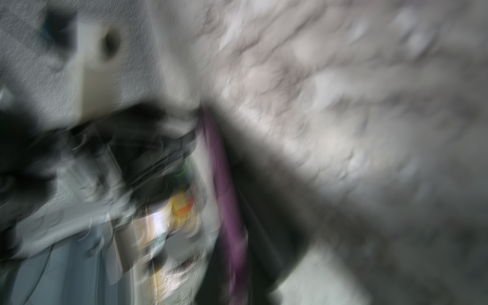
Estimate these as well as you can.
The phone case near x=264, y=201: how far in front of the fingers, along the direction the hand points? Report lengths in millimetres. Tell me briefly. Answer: About 13 mm, forward only.
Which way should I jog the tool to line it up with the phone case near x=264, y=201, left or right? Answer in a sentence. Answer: Pretty sure it's right.
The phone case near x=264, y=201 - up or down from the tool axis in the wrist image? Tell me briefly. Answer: Direction: up.
